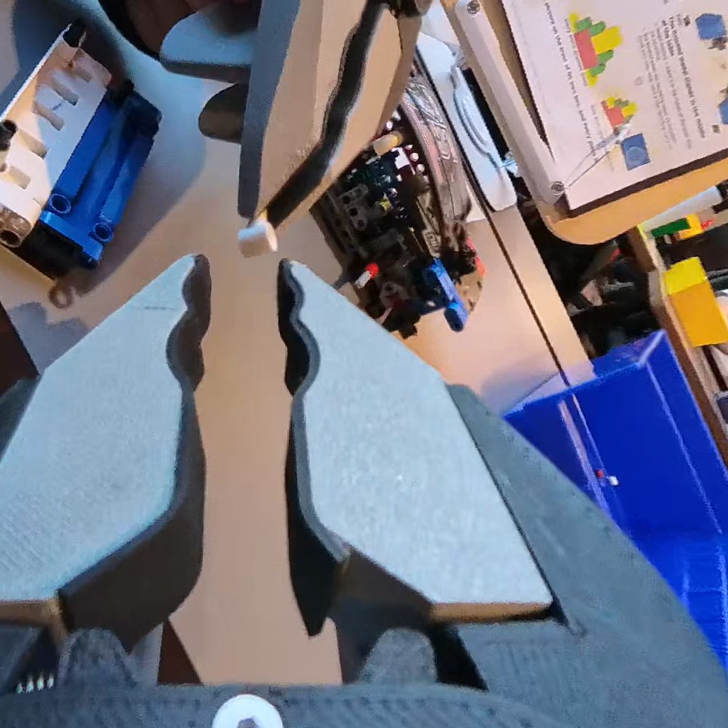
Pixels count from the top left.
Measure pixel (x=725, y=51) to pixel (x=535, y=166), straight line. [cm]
20.6
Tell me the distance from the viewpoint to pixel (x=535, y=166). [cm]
62.4
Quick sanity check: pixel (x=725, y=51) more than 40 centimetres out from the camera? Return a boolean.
true
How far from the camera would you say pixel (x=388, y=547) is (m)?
0.073
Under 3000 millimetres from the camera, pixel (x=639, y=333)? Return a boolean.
true
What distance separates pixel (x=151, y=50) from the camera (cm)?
21.4
